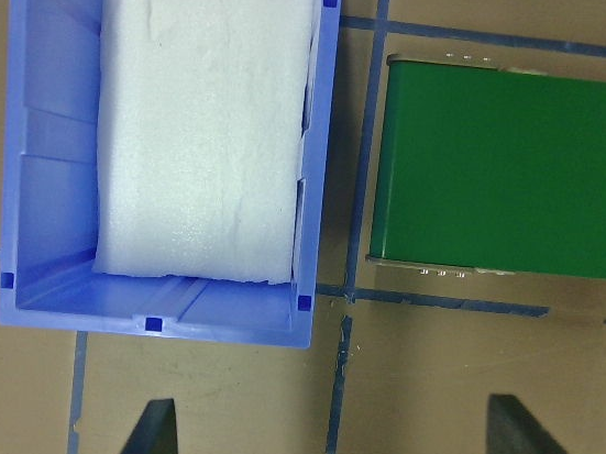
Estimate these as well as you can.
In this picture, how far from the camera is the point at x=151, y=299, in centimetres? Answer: 36.5
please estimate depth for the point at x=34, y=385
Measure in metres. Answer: 0.464
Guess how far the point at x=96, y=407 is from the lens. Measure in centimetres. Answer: 46.8
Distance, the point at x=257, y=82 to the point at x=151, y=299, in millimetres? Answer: 192
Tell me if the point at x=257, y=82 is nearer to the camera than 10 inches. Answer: No
